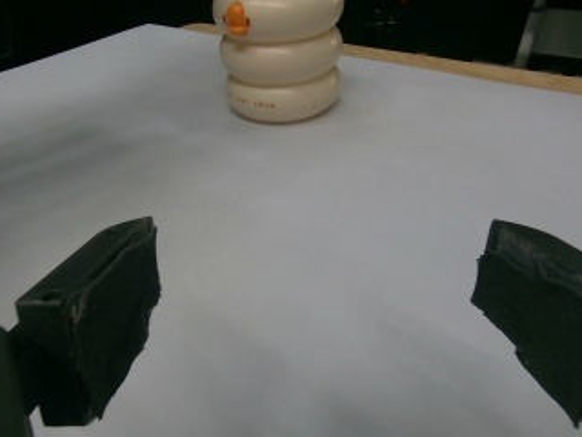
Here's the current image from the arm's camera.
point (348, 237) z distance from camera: 22.4 cm
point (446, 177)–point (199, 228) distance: 16.3 cm
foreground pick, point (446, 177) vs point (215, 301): point (215, 301)
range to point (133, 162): 29.9 cm
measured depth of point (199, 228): 23.7 cm
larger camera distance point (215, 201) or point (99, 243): point (215, 201)
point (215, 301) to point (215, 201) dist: 8.2 cm
